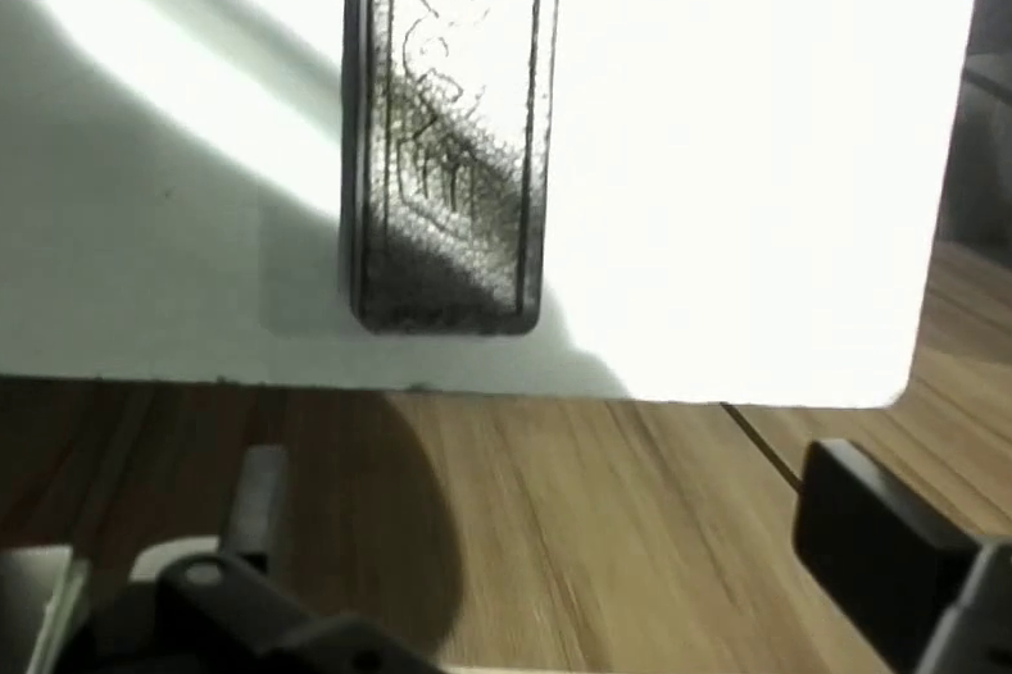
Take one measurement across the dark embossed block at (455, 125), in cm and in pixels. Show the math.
Actual size ≈ 5.8 cm
Opposite edges: (342, 122), (550, 129)
Apparent size = √((550 − 342)² + (129 − 122)²) = 208 px
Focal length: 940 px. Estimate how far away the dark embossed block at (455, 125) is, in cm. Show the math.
Distance from the camera = focal length × actual size ÷ apparent size = 940 × 5.8 ÷ 208 = 26.2 cm
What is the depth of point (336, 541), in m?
0.50
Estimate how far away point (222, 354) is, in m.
0.28
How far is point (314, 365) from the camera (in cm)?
28.1
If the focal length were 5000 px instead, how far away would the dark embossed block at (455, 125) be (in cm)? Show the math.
Distance from the camera = focal length × actual size ÷ apparent size = 5000 × 5.8 ÷ 208 = 139.4 cm
